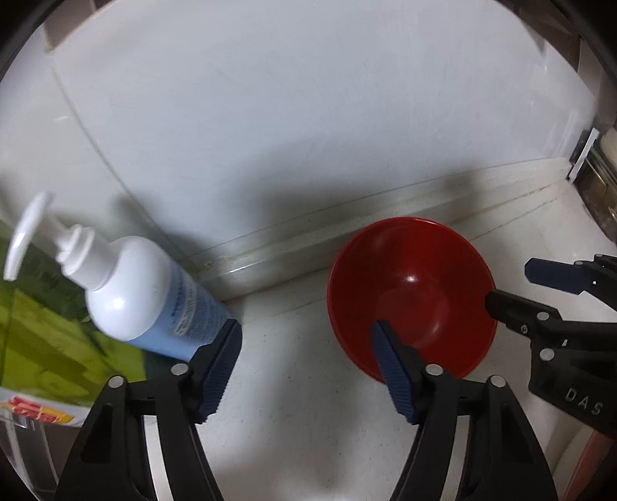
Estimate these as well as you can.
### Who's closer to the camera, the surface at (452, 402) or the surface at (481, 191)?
The surface at (452, 402).

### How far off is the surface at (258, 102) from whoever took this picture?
Approximately 4.0 in.

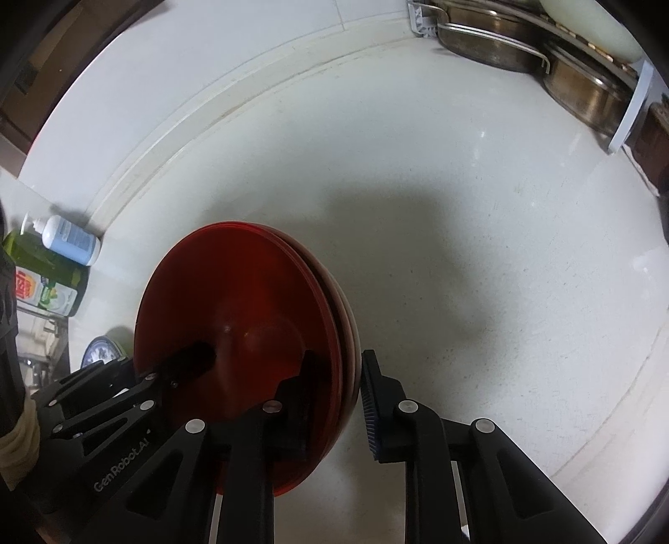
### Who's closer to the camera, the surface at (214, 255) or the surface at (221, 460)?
The surface at (221, 460).

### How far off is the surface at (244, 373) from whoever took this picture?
Approximately 5.5 in.

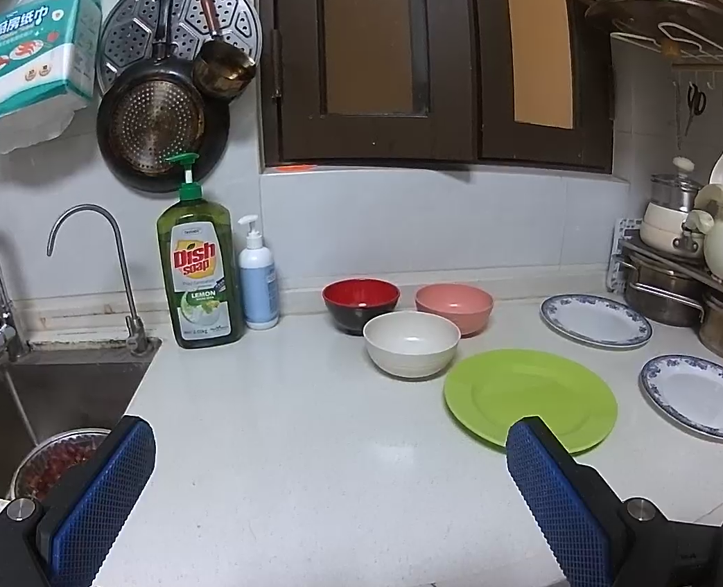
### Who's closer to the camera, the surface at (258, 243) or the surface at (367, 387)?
The surface at (367, 387).

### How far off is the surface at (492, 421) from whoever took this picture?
Approximately 17.2 in.

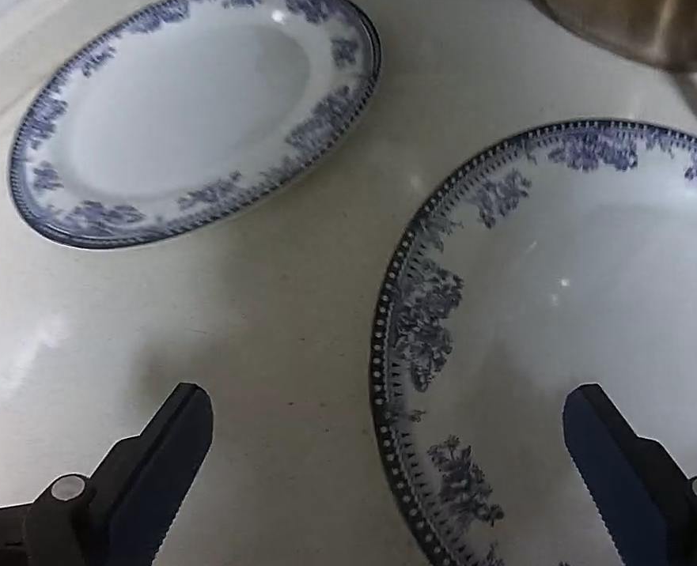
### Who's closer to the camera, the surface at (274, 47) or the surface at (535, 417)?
The surface at (535, 417).

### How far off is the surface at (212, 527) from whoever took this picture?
Approximately 5.3 in.

